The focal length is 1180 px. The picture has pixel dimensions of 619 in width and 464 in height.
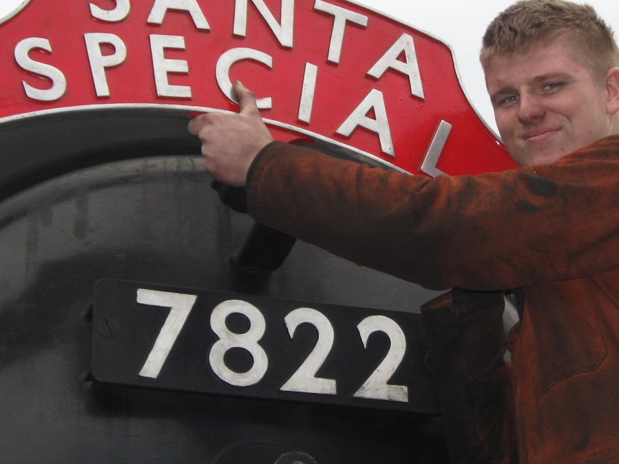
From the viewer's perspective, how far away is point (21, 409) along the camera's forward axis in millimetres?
1764

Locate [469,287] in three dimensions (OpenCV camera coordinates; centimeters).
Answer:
(22, 7, 161)

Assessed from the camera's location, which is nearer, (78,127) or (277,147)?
(277,147)

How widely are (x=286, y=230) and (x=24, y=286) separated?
482 mm

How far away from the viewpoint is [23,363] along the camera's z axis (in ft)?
5.92

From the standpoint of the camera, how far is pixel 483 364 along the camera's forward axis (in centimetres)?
188

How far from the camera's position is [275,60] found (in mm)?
2004

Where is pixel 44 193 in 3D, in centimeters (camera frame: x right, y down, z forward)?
(-44, -6, 198)

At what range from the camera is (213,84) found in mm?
1917

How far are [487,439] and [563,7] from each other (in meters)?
0.72

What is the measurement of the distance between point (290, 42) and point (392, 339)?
54 cm

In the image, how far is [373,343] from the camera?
6.30 feet

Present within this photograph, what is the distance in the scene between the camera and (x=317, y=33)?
207 cm

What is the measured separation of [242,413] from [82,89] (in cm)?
57

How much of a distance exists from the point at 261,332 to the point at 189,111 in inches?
14.6

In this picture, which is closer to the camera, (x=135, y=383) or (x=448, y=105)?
(x=135, y=383)

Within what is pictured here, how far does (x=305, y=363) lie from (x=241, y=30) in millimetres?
575

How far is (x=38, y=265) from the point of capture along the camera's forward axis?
75.1 inches

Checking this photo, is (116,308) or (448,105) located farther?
(448,105)

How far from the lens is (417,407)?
191 cm

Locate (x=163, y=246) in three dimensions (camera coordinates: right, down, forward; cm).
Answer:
(-24, 2, 198)
